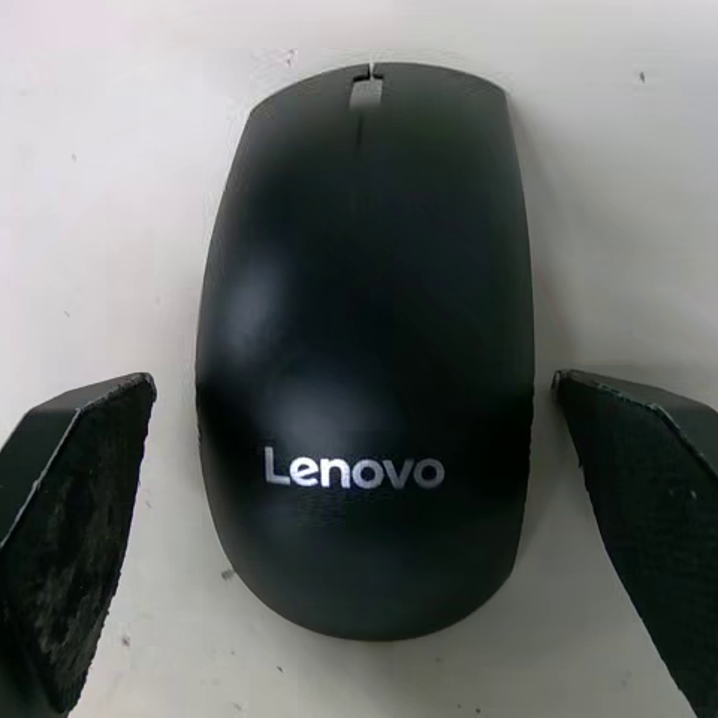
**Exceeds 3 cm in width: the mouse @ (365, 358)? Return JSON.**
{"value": true}

